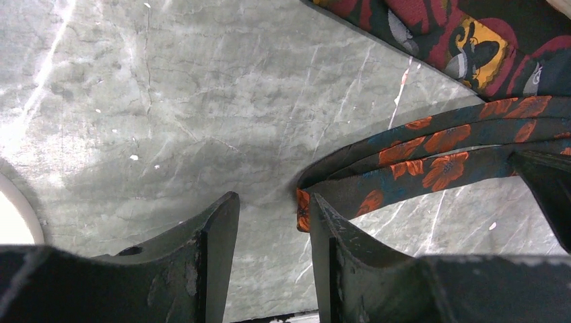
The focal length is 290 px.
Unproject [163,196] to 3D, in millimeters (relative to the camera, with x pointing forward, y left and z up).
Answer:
(152, 63, -17)

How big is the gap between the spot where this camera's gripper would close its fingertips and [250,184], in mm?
24

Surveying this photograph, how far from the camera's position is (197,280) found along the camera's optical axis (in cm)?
7.5

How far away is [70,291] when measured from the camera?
1.39 inches

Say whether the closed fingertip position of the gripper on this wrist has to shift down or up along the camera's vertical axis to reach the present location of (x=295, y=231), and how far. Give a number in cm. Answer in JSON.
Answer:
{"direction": "down", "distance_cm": 2.8}

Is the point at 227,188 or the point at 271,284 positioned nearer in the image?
the point at 227,188

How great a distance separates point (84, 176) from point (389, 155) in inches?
6.84

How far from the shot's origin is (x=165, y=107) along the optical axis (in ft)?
0.450

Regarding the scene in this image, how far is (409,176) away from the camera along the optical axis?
0.199 meters

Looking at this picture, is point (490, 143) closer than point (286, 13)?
No

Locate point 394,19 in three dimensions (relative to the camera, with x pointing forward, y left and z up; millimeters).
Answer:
(158, -60, 79)

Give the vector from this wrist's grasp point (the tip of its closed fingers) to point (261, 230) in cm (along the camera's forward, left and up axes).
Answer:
(3.4, 0.9, -2.5)

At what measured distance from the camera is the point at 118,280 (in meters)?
0.044

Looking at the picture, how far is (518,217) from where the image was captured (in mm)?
301

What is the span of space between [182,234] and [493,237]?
0.328m

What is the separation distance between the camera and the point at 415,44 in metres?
0.171

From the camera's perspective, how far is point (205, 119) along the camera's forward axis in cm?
14.6

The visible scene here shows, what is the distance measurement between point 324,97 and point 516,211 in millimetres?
266

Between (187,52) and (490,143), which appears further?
(490,143)

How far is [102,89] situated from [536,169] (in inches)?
11.39

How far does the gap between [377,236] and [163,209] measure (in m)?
0.158

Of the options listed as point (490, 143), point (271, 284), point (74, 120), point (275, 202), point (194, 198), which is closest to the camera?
point (74, 120)

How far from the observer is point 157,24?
0.407ft

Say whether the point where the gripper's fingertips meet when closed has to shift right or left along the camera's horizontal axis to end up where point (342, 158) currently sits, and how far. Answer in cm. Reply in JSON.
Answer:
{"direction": "right", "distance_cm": 4.3}

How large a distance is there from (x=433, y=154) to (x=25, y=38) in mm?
233

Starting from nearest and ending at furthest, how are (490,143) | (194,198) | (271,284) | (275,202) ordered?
1. (194,198)
2. (275,202)
3. (271,284)
4. (490,143)

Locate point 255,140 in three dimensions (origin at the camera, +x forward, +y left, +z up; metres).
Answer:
(0.160, 0.016, 0.012)
